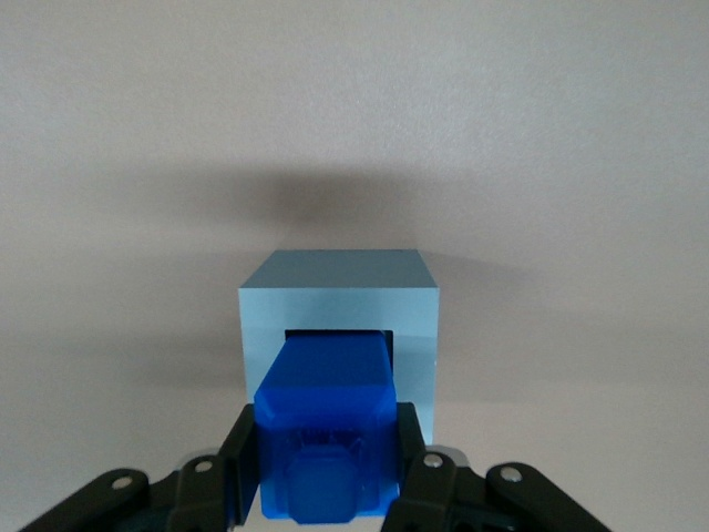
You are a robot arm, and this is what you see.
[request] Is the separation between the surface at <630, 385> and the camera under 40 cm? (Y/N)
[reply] Y
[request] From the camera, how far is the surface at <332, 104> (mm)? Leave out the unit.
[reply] 241
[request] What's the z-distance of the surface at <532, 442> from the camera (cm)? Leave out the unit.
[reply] 29.2
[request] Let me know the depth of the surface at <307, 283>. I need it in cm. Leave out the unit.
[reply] 19.3
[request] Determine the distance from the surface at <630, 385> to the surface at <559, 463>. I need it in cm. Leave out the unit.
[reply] 7.3
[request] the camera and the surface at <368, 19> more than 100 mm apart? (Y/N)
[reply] Y
